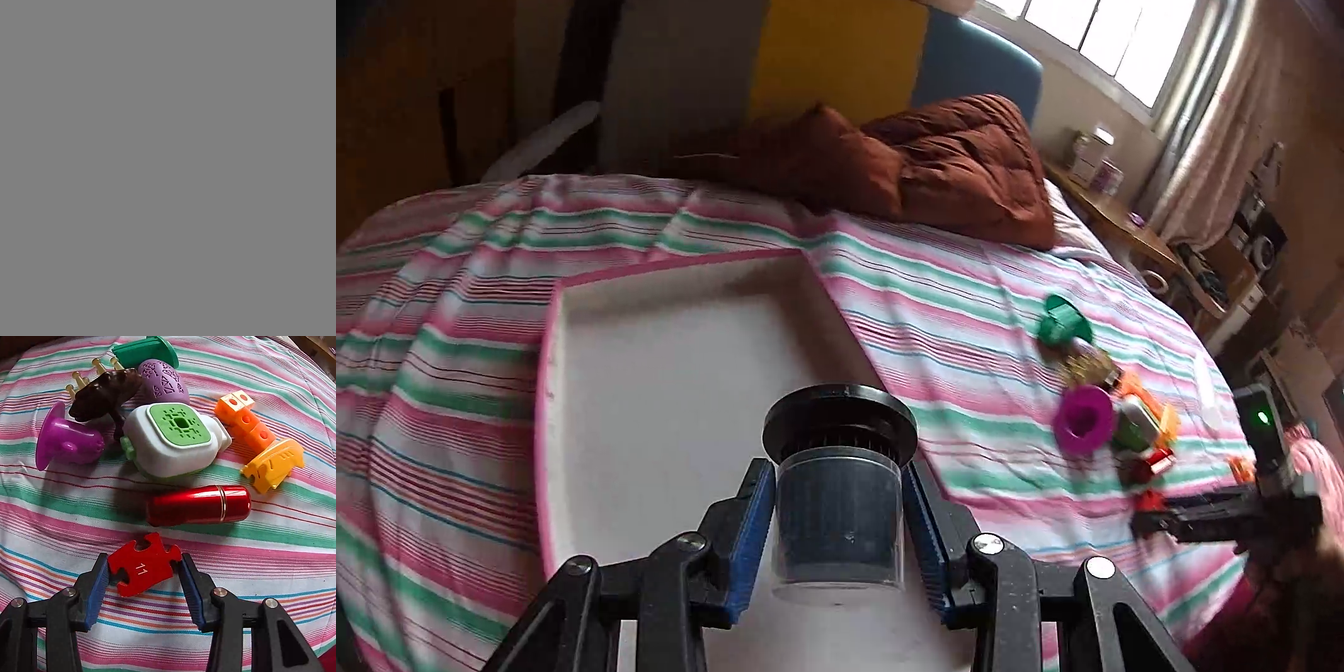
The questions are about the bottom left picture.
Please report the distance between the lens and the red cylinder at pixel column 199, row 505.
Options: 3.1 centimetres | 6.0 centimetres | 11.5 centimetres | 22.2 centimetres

11.5 centimetres

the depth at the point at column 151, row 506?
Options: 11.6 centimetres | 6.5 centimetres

11.6 centimetres

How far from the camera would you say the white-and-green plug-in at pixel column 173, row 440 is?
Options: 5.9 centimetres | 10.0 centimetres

10.0 centimetres

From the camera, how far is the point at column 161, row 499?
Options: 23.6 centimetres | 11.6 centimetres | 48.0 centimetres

11.6 centimetres

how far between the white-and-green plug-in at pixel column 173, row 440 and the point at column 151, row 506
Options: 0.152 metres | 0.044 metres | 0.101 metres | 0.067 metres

0.044 metres

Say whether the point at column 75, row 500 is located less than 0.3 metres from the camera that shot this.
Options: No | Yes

Yes

